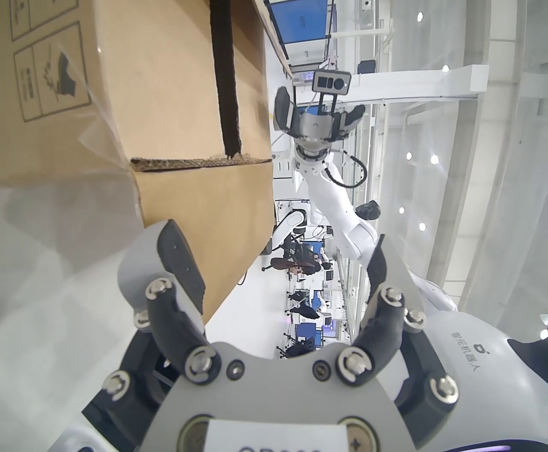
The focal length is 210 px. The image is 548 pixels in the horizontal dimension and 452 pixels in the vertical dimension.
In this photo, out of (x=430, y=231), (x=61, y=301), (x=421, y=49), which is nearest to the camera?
(x=61, y=301)

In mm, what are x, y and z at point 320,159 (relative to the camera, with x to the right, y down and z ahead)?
(86, -138, 420)

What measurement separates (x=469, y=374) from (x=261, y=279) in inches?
118.31

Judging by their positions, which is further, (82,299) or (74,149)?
(82,299)

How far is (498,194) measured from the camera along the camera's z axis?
3849mm

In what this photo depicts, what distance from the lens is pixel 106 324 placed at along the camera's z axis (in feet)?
0.76

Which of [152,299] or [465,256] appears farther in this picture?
[465,256]

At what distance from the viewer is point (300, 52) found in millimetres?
4698

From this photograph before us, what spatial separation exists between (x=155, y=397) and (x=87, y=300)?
8.86 inches

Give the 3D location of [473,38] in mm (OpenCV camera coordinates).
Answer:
(3764, -3655, 3388)

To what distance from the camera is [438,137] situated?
4.93m

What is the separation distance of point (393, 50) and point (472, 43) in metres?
2.06

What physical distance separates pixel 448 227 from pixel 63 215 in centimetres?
663.5

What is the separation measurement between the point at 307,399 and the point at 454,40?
6.37m

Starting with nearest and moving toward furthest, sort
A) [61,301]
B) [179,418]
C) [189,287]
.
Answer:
[179,418] < [189,287] < [61,301]

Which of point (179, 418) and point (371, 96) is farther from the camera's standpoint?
point (371, 96)

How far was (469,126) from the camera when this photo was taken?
4.20m

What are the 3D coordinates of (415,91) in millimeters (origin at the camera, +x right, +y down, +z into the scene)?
(3064, -3044, 4405)

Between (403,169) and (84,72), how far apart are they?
7374 mm

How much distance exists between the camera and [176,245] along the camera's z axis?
10.0 cm

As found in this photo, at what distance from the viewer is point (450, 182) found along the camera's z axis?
15.849 ft

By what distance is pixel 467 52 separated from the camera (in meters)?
3.57

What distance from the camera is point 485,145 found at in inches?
151.06
